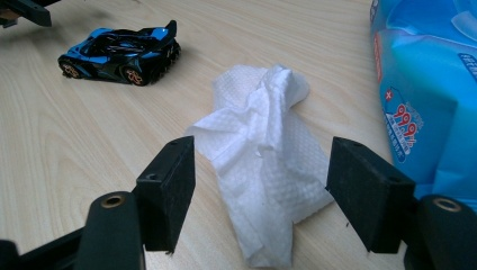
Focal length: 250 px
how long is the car 13cm
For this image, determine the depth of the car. 23cm
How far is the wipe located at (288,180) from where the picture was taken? 12cm
